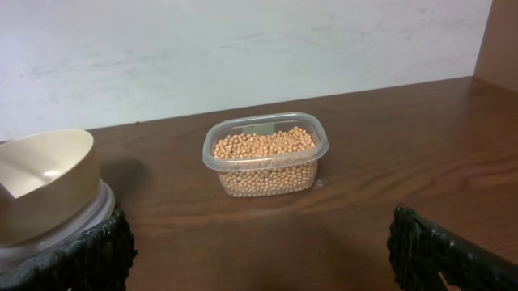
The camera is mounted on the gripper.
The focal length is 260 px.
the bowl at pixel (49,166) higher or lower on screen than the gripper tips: Higher
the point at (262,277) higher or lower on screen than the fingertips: Lower
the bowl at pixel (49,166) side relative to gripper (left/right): Left
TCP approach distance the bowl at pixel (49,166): 25 cm
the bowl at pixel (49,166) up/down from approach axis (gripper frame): Down: 11 cm
